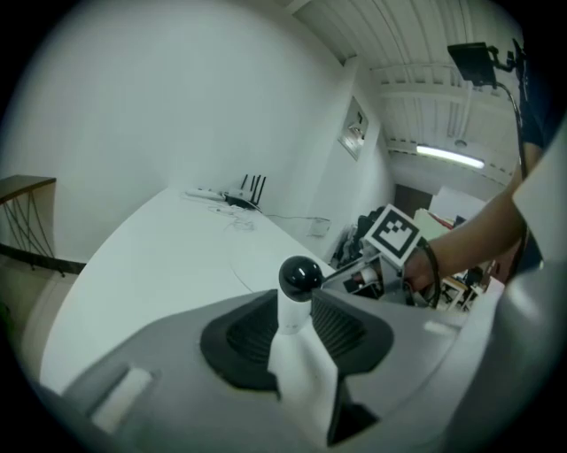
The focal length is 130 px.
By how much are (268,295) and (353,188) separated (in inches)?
68.09

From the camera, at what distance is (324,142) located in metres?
1.086

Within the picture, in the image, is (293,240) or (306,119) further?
(306,119)

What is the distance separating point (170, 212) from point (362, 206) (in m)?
2.416

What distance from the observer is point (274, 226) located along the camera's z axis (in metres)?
0.648

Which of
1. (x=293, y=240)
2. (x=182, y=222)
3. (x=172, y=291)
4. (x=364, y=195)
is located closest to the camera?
(x=172, y=291)

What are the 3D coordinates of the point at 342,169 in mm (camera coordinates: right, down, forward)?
(557, -567, 1256)

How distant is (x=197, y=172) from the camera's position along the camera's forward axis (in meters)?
0.754

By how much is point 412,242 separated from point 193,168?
105.5 centimetres

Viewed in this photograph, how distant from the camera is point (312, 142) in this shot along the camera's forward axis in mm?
1143

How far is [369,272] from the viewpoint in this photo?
0.168 metres

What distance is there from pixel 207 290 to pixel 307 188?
1.161 meters

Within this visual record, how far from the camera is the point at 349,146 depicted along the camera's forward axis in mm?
1175

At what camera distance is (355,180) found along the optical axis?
1479 mm

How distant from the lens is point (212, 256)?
0.280 metres

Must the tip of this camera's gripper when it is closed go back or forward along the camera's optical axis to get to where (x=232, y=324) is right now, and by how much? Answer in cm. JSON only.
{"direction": "back", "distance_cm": 5.4}

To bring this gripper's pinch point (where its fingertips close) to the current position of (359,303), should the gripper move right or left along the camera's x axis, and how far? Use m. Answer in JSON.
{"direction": "right", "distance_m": 0.039}

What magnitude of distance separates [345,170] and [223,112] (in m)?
1.221

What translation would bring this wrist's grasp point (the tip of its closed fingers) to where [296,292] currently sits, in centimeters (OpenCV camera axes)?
(0.2, 2.8, 4.0)

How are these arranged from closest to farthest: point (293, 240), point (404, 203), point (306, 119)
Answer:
point (293, 240) < point (306, 119) < point (404, 203)

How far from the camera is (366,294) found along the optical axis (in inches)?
6.93

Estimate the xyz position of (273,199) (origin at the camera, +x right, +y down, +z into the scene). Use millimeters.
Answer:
(-128, -222, 1158)

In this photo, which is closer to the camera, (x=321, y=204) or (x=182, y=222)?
(x=182, y=222)

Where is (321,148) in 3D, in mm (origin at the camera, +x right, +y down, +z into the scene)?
(305, -705, 1113)

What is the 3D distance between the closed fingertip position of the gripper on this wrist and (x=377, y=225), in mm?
141

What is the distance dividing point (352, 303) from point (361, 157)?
1779mm

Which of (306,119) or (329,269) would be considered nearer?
(329,269)
